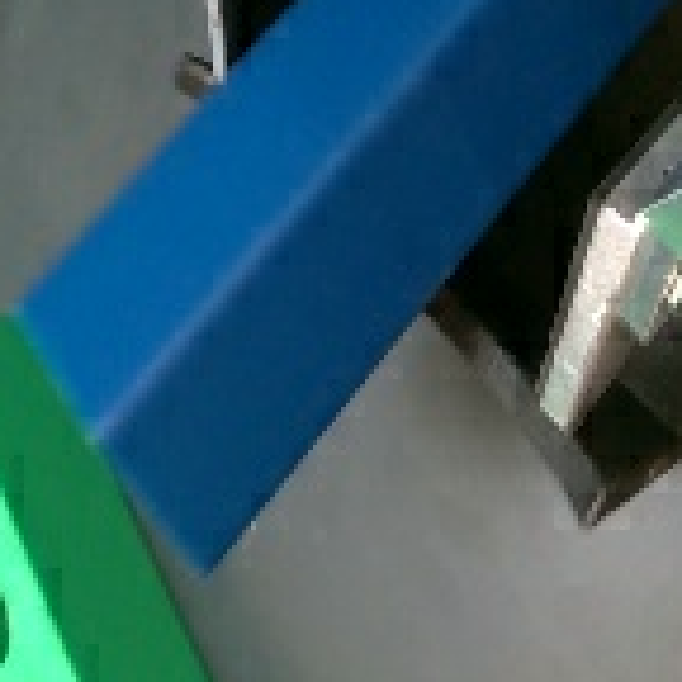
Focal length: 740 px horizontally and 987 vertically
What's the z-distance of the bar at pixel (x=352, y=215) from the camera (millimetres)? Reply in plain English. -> The bar at pixel (x=352, y=215) is at a depth of 119 millimetres.
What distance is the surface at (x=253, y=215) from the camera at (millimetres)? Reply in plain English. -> From the lens, the surface at (x=253, y=215) is about 114 millimetres away.
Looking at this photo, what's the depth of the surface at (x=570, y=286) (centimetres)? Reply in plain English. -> The z-distance from the camera to the surface at (x=570, y=286) is 12.3 centimetres.
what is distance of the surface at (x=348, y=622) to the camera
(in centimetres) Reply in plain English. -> In this image, the depth of the surface at (x=348, y=622) is roughly 23.9 centimetres.
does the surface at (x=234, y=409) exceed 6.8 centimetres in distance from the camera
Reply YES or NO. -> YES
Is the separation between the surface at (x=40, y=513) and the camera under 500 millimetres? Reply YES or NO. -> YES
